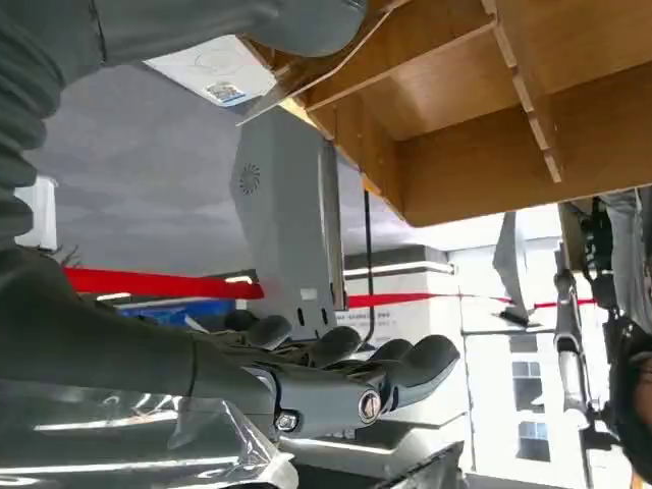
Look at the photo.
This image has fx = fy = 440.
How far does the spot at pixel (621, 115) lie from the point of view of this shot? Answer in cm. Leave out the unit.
23.0
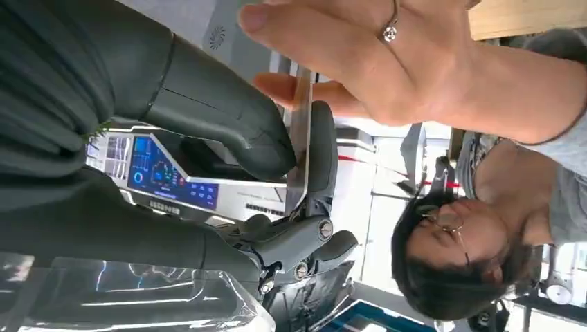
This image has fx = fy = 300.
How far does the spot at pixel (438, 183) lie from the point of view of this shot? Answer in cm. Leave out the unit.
174.7
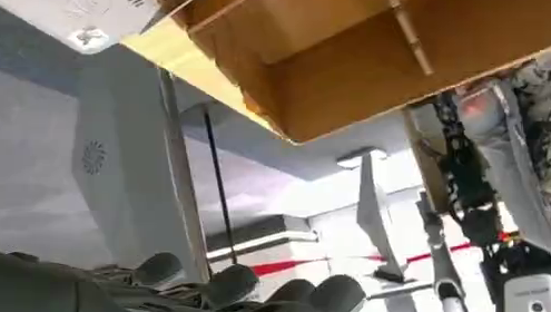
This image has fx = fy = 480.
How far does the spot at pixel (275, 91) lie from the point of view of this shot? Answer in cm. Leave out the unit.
34.0
